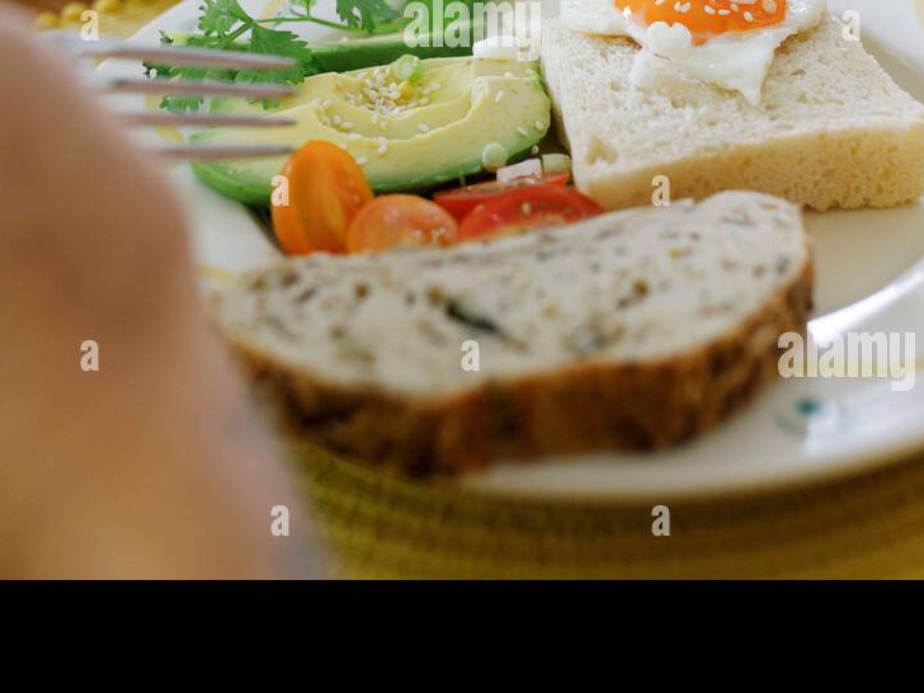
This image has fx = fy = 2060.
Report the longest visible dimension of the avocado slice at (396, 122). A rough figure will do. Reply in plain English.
Estimated 4 inches.

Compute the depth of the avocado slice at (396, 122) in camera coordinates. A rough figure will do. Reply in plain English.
Close to 21 inches.

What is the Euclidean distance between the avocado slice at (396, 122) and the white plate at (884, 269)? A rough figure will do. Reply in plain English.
About 5 inches apart.

